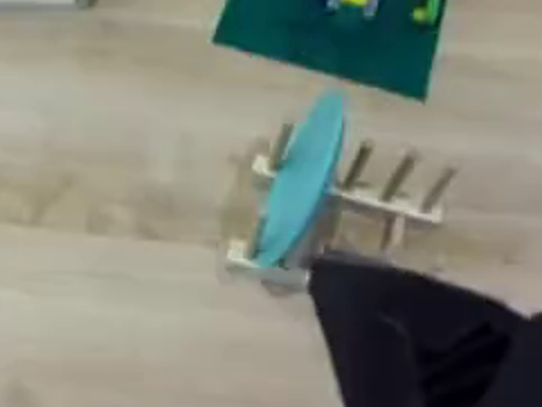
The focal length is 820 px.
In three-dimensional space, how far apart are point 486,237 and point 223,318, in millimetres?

187 millimetres

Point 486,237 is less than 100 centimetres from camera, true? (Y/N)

Y.

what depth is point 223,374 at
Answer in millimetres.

I'd estimate 501 millimetres.

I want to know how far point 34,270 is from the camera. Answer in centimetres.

Its depth is about 50.9 centimetres.

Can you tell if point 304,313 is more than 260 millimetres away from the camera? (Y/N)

Y.

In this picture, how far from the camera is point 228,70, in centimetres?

Roughly 61.0 centimetres from the viewpoint.

